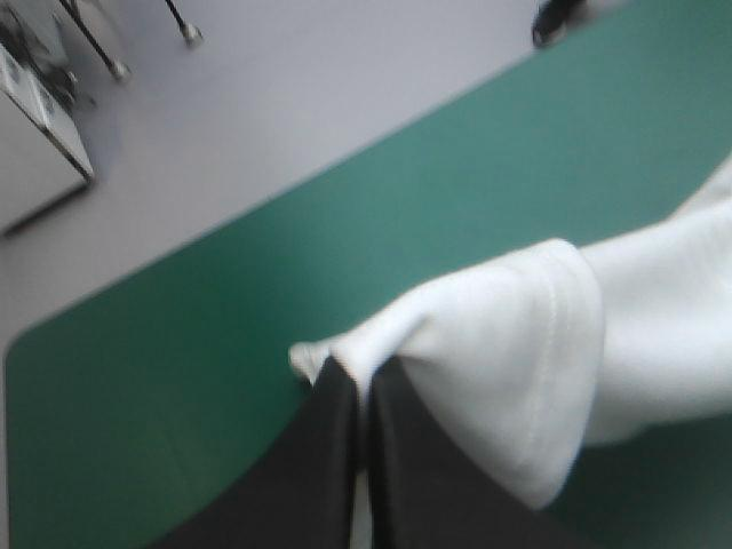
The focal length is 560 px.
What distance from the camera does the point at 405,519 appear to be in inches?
2.50

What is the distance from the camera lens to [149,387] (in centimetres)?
62.5

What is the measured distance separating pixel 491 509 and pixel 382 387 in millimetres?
36

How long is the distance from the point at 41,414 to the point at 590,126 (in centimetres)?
70.8

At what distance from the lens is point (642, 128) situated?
0.64 m

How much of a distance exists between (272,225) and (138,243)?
1.47 meters

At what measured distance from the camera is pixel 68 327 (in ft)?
2.32

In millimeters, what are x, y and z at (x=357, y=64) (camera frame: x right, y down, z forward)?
(-15, -720, 2242)

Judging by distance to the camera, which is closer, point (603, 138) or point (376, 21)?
point (603, 138)

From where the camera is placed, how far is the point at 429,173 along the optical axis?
69.1cm

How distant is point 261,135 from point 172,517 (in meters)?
1.78

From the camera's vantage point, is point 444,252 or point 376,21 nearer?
point 444,252

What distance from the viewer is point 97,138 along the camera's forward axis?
95.78 inches

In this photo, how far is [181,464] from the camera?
56.4cm

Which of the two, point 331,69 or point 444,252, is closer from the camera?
point 444,252

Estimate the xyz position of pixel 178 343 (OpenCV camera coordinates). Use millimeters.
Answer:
(-208, 111, 648)

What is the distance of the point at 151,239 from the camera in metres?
2.01

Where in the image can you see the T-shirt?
[503, 344]
